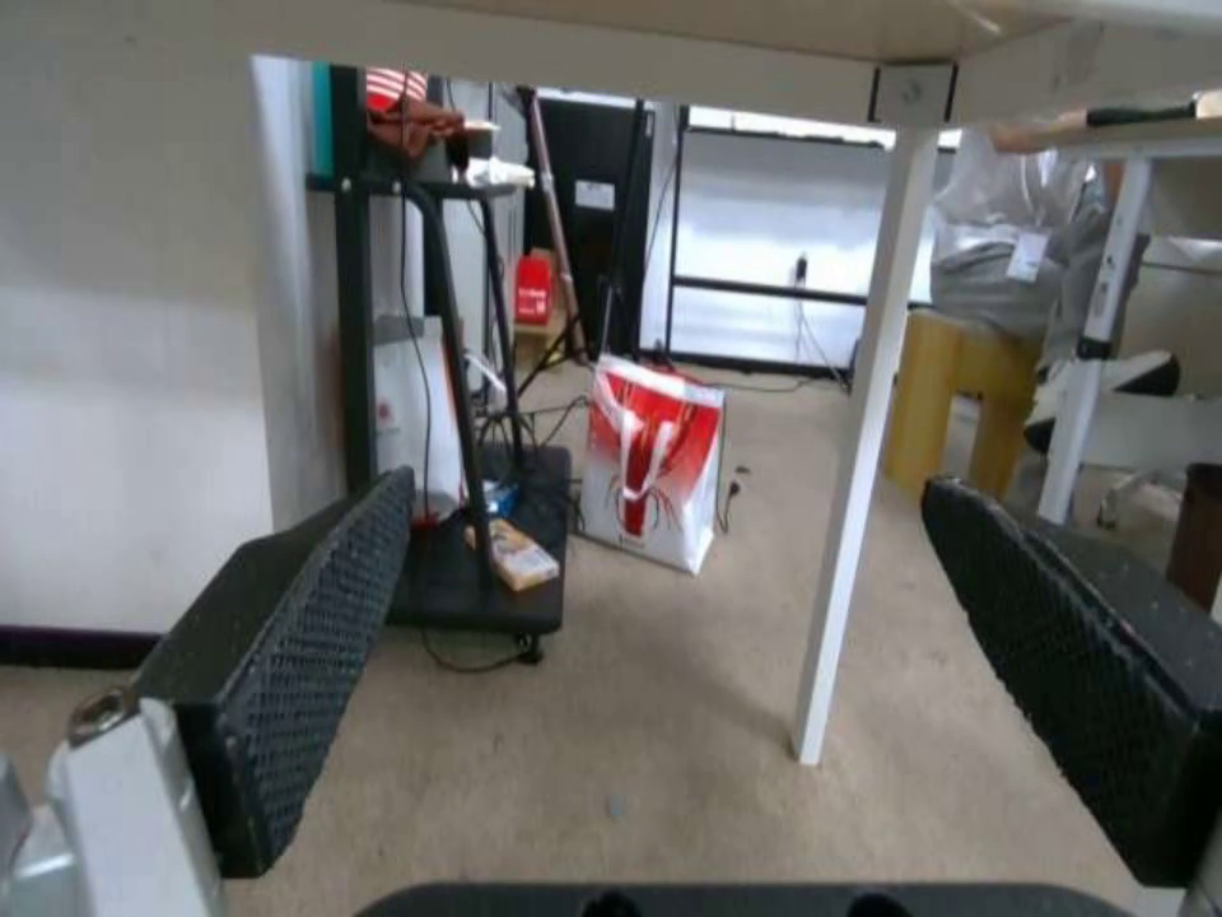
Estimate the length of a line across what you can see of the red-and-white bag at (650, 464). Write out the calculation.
Real size ~ 28.5 cm
Opposite edges: (586, 458), (716, 471)
Apparent size = sqrt((716 - 586)**2 + (471 - 458)**2) = 131 px
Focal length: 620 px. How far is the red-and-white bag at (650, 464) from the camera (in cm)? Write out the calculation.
Depth = focal length * real size / apparent size = 620 * 28.5 / 131 = 134.9 cm
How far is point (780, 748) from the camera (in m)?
0.927
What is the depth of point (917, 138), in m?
0.669
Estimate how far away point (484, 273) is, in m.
1.891
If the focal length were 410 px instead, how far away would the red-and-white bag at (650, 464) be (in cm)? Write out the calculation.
Depth = focal length * real size / apparent size = 410 * 28.5 / 131 = 89.2 cm
